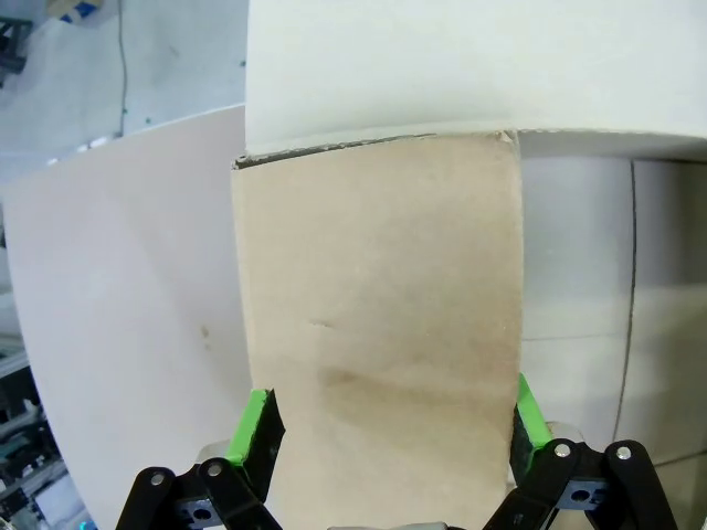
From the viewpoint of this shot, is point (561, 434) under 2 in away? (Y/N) N
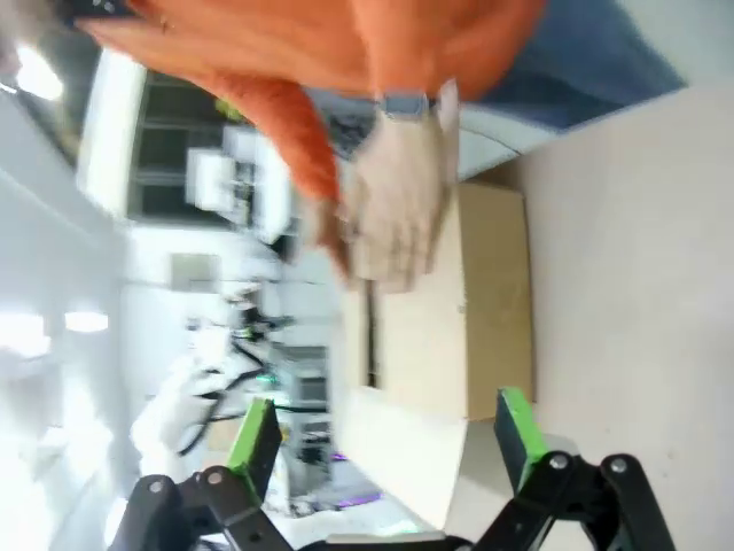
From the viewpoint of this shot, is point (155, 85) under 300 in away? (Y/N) Y
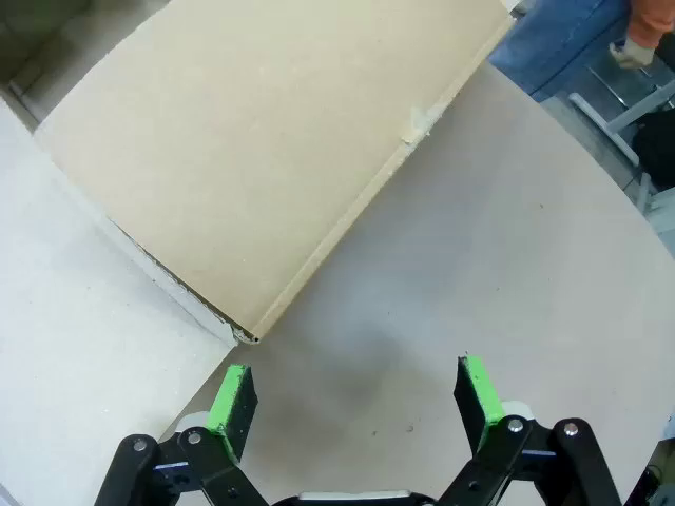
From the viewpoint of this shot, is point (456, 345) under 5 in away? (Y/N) N
